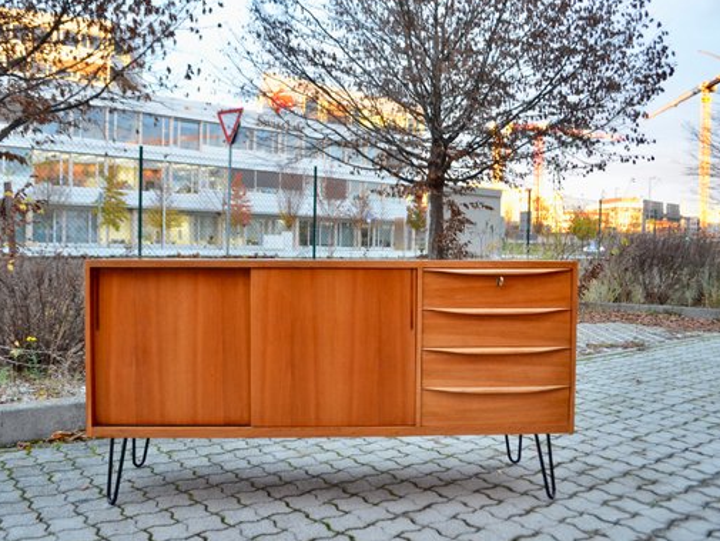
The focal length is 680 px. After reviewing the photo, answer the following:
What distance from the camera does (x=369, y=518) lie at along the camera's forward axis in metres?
2.97

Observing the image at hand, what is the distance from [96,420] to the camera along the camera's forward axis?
299 cm

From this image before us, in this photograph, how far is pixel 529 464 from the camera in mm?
3841

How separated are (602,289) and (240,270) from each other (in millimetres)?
11291

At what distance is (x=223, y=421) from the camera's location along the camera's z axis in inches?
120

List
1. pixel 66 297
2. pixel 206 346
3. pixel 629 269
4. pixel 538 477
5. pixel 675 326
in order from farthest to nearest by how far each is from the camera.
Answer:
pixel 629 269 → pixel 675 326 → pixel 66 297 → pixel 538 477 → pixel 206 346

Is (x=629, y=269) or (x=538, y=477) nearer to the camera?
(x=538, y=477)

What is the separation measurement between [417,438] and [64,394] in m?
2.36

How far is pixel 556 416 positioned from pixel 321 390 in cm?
110

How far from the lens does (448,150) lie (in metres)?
7.78

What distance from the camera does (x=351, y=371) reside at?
3111 mm

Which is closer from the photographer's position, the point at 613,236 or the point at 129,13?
the point at 129,13

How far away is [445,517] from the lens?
3.01 meters

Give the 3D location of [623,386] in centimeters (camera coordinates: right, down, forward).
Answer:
(235, 103, 615)

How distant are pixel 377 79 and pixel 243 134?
282 centimetres

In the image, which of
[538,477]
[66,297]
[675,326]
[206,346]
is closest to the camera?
[206,346]

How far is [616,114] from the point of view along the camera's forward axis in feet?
26.0

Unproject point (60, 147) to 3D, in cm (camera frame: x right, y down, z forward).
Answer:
(-504, -206, 1124)

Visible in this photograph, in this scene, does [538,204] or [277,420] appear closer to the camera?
[277,420]

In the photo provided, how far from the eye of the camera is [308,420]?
307 cm

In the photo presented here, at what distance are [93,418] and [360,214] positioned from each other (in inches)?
575

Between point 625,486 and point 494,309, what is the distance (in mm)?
1212

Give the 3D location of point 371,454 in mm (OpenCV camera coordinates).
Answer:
(65, 1071, 3964)
